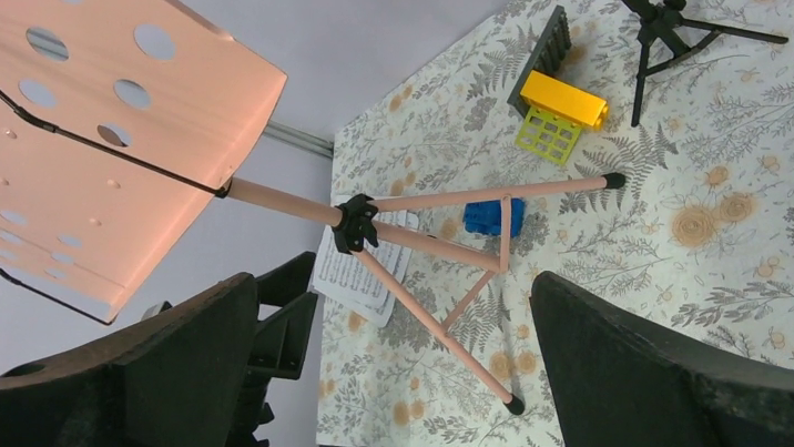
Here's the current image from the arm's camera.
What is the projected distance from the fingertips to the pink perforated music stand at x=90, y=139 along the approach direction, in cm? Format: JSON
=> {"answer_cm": 14.8}
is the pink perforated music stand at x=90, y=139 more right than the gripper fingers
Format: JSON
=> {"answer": false}
